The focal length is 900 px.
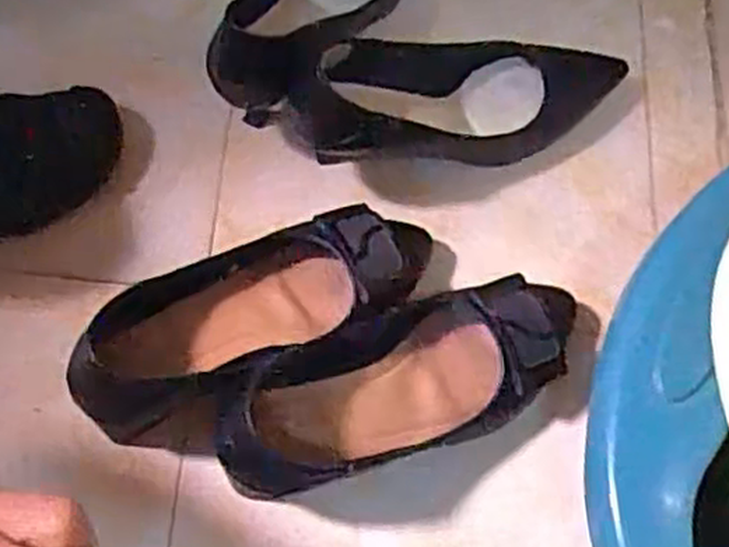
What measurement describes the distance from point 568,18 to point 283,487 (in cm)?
42.0

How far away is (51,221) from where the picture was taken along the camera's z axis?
57.9 centimetres

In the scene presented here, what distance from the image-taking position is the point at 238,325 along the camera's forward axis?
0.546 m

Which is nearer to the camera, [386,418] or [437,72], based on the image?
[386,418]

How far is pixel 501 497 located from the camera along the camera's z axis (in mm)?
554

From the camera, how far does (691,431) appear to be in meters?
0.416

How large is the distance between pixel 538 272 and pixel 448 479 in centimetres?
15.0

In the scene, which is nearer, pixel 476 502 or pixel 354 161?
pixel 476 502

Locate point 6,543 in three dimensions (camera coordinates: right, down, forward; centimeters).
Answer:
(-9.7, 7.3, 23.6)

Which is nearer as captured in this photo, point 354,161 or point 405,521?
point 405,521

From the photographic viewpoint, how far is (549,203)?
24.65 inches

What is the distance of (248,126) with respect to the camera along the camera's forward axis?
2.042ft

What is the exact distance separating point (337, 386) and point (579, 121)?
0.268 m

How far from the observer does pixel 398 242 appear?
587mm

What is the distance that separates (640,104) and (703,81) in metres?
0.053

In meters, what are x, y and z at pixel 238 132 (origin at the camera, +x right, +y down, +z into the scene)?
(-0.089, -0.100, 0.624)

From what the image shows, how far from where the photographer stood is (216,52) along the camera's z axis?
1.741 feet

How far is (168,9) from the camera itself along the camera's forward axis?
66.6cm

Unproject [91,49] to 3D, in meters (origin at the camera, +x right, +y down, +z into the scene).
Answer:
(-0.206, -0.169, 0.653)

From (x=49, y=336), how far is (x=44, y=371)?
22 millimetres

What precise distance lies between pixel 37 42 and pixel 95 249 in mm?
177
